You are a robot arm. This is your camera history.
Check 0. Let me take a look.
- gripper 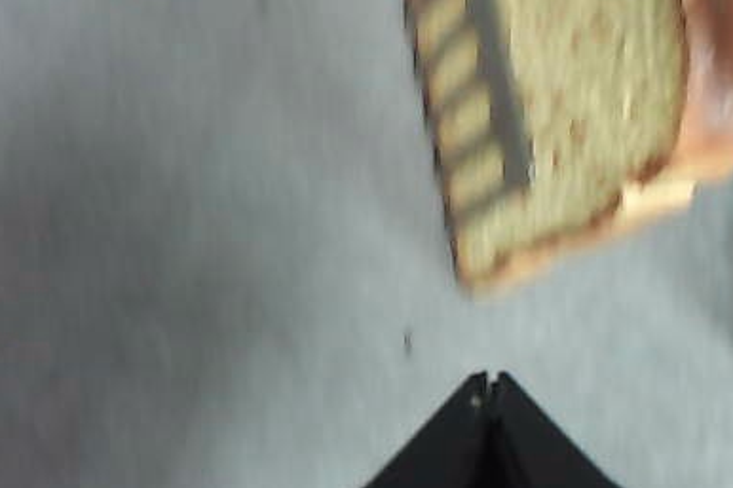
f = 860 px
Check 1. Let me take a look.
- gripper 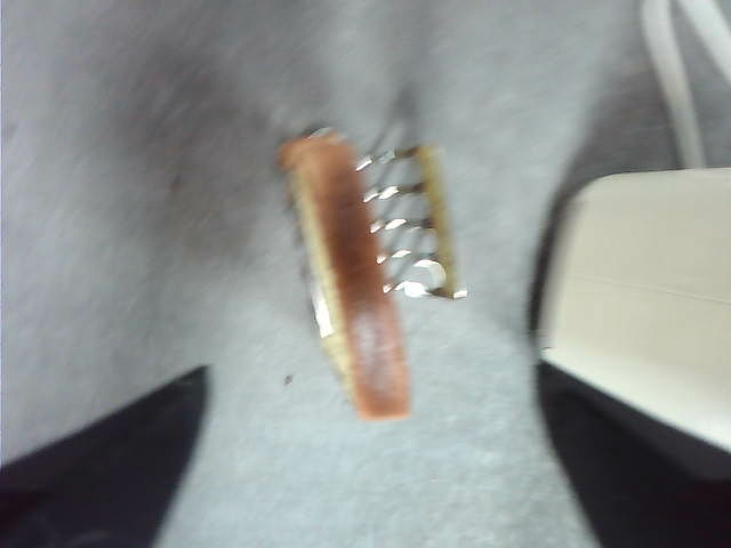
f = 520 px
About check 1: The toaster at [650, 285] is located 20.9 cm from the end effector's fingertips.
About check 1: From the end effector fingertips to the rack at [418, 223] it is 20.6 cm.
